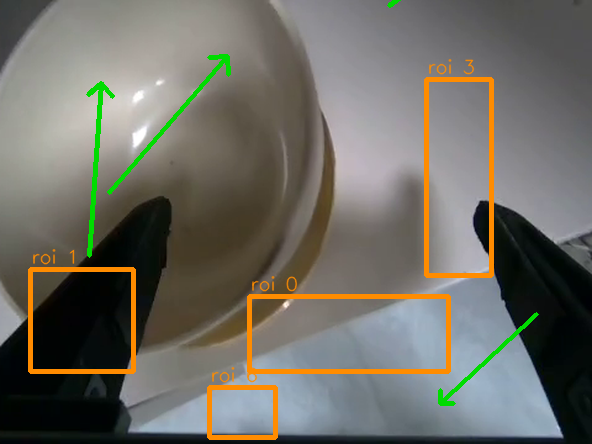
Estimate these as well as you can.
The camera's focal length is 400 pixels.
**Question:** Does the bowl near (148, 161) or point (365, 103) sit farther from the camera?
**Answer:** point (365, 103)

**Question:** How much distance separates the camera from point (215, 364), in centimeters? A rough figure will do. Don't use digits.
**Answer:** twenty-two centimetres

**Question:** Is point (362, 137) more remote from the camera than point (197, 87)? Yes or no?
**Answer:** yes

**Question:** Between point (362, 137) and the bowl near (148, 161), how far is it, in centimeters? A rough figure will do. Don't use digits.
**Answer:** ten centimetres

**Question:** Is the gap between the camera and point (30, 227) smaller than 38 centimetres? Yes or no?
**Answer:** yes

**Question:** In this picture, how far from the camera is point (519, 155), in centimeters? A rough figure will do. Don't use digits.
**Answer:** eighteen centimetres

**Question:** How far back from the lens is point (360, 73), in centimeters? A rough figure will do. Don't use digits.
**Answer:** twenty-one centimetres

